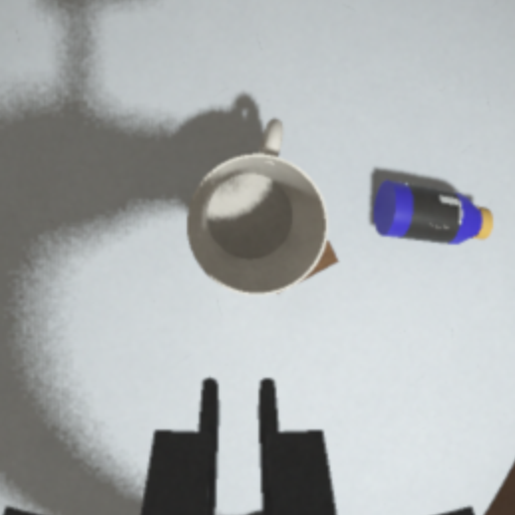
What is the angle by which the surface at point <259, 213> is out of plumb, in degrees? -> 90
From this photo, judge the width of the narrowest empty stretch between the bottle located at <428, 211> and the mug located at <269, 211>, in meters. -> 0.070
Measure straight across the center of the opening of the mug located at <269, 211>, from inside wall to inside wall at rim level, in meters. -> 0.078
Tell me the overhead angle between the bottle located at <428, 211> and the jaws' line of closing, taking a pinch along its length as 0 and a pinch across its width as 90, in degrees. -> 5
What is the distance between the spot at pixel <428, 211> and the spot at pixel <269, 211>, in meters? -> 0.131
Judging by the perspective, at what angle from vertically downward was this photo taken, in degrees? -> 10
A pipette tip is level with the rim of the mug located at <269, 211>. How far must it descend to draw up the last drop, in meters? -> 0.102
